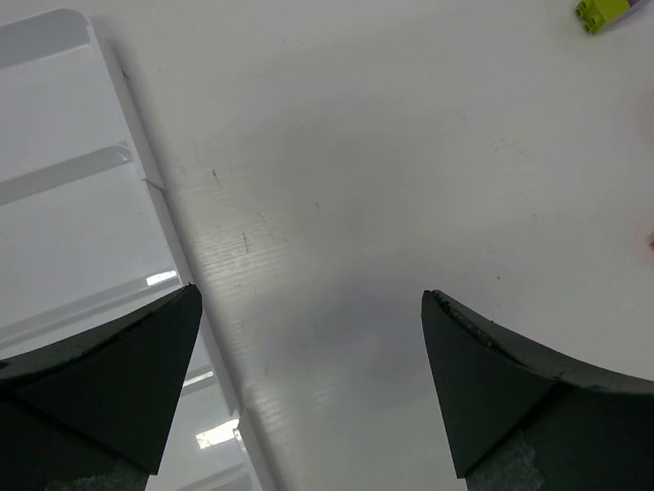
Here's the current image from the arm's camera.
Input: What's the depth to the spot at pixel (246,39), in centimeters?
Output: Approximately 33 centimeters.
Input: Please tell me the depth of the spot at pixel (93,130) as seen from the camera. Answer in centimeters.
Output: 31 centimeters, roughly.
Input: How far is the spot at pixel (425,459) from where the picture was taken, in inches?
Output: The camera is 13 inches from the spot at pixel (425,459).
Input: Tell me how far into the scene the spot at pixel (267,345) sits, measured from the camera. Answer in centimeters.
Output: Around 31 centimeters.
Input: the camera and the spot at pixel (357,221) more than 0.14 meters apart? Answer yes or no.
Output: Yes
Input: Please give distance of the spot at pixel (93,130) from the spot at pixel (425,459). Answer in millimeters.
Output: Estimated: 372 millimeters.
